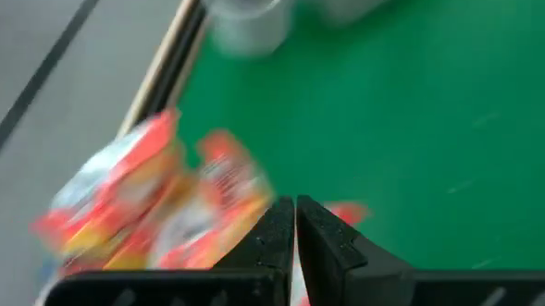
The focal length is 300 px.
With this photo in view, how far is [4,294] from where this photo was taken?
3.664ft

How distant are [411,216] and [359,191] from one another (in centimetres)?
5.4

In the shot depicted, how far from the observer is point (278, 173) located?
31.3 centimetres

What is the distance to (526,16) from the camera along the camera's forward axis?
367 millimetres

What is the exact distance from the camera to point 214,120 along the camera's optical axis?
0.336 meters

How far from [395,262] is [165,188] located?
0.176 m

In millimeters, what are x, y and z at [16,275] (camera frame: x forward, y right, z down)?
(1140, -1004, 482)

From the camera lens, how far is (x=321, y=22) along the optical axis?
14.78 inches

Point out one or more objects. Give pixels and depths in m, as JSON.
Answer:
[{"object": "orange packs", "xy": [154, 203], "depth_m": 0.204}]

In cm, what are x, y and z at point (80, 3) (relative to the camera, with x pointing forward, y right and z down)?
(153.0, -99.6, -77.9)

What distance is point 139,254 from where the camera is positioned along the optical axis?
0.653 feet

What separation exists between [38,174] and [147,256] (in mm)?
1410

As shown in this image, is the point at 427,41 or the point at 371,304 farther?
the point at 427,41

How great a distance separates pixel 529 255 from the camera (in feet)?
0.915

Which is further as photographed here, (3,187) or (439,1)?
(3,187)

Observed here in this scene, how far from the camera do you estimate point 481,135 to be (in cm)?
31.9

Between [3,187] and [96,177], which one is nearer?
[96,177]
